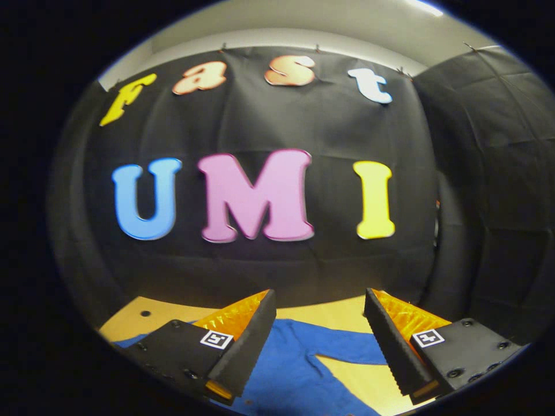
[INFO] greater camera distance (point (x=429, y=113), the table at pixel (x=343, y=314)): point (x=429, y=113)
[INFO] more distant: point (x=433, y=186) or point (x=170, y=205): point (x=433, y=186)
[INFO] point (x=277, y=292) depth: 60 centimeters
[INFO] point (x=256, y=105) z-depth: 59 centimeters
